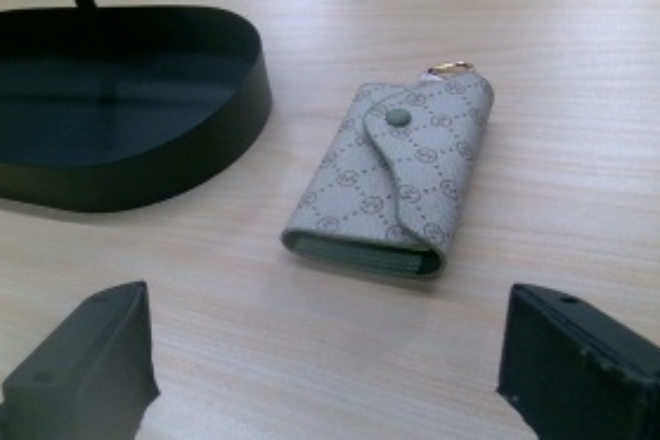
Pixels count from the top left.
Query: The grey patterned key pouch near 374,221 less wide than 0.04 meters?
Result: no
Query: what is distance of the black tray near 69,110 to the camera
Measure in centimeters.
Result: 32.5 centimeters
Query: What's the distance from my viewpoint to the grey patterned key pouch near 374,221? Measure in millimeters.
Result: 191 millimeters
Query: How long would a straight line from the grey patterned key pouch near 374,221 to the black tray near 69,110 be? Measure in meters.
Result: 0.232 meters
